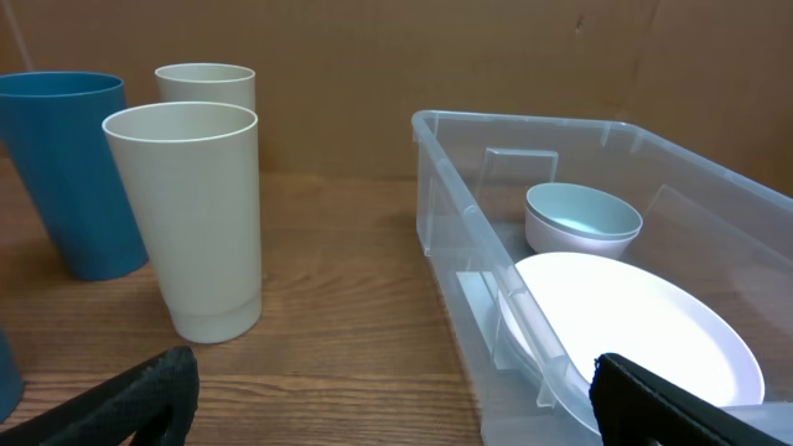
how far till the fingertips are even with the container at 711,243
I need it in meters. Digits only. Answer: 0.259
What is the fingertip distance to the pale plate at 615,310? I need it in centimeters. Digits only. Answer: 32.1
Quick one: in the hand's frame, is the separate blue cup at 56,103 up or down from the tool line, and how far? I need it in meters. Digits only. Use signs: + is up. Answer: 0.026
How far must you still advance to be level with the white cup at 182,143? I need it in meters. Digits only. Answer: 0.148
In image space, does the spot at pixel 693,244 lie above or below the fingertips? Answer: above
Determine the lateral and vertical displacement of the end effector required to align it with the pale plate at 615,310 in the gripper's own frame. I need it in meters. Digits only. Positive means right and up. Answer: [0.190, -0.150]
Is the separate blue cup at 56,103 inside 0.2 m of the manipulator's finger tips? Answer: no
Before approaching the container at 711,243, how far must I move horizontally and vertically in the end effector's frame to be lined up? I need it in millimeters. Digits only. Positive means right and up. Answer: [295, -109]
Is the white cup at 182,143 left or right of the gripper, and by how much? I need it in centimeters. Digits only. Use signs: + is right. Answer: -11.9
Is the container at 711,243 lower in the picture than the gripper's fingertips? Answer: no
